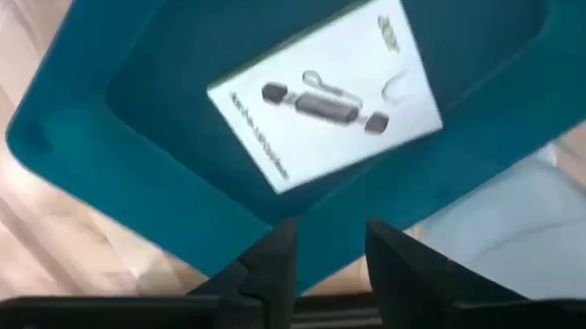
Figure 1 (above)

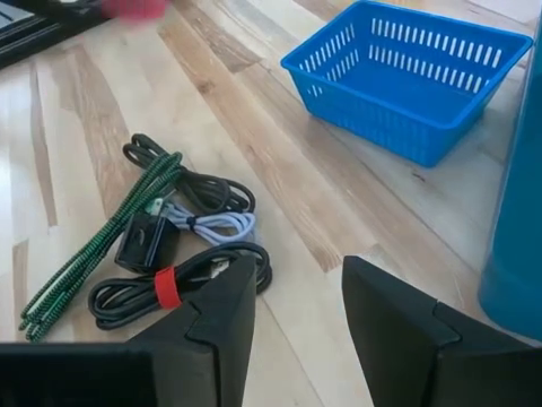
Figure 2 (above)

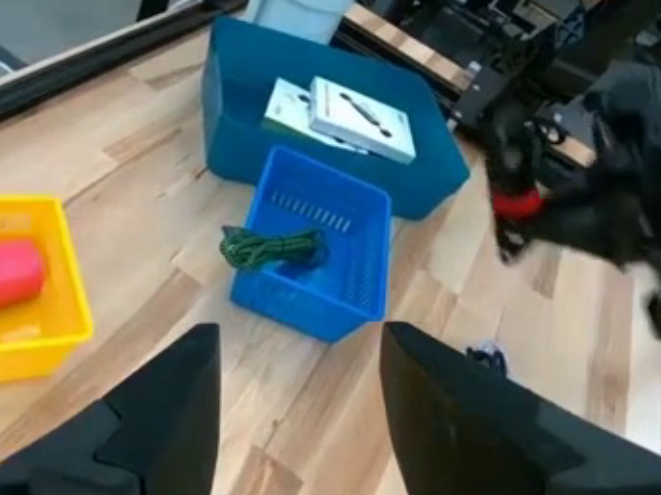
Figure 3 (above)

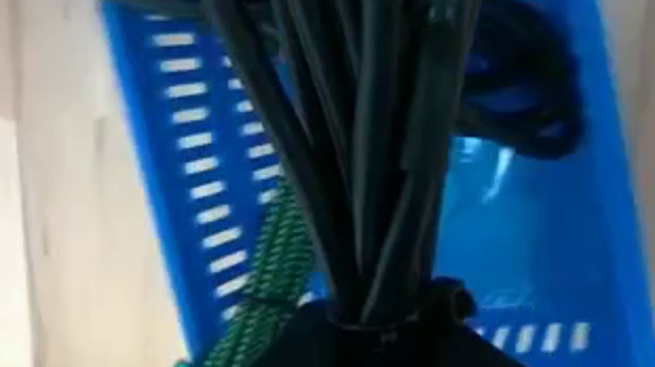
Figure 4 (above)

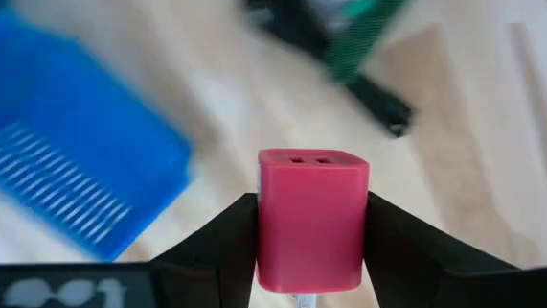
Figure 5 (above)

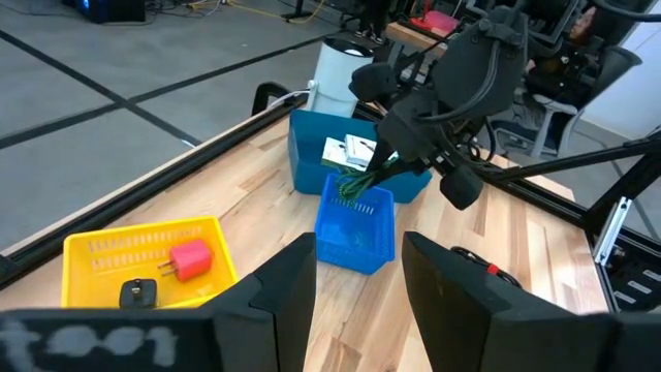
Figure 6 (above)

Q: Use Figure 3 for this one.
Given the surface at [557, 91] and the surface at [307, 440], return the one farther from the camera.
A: the surface at [557, 91]
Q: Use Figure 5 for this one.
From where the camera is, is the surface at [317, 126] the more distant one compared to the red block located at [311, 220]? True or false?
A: true
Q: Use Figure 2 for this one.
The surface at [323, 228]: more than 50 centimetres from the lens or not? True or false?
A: false
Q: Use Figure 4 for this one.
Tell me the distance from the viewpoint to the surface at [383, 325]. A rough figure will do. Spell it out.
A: nine centimetres
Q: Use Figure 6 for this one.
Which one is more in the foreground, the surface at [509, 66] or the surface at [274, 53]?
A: the surface at [509, 66]
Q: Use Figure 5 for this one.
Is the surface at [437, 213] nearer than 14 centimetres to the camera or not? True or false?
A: false
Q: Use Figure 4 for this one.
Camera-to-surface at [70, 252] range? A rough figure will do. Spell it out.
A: twenty-eight centimetres
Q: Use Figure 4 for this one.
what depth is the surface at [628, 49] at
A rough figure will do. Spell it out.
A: seventeen centimetres
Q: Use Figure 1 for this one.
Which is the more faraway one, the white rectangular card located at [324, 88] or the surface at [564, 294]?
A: the white rectangular card located at [324, 88]
